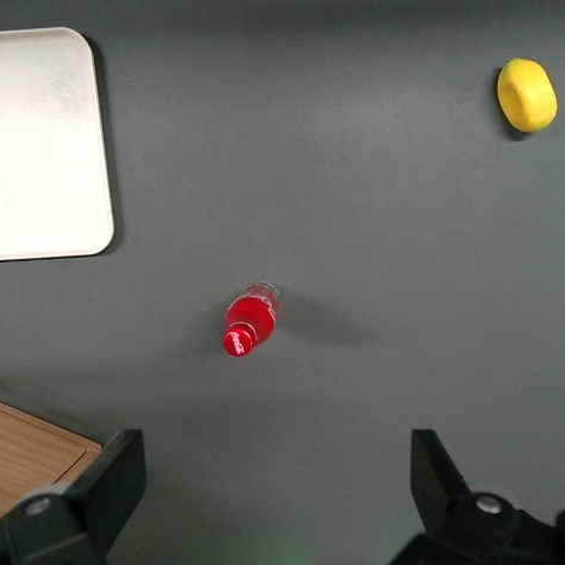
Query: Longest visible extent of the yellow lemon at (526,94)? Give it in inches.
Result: Estimated 3.3 in.
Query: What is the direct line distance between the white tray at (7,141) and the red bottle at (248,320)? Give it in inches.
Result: Roughly 15.5 in in a straight line.
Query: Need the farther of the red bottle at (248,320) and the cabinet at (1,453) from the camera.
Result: The cabinet is the more distant one.
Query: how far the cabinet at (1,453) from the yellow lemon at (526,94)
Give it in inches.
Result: Somewhere around 28.8 in.
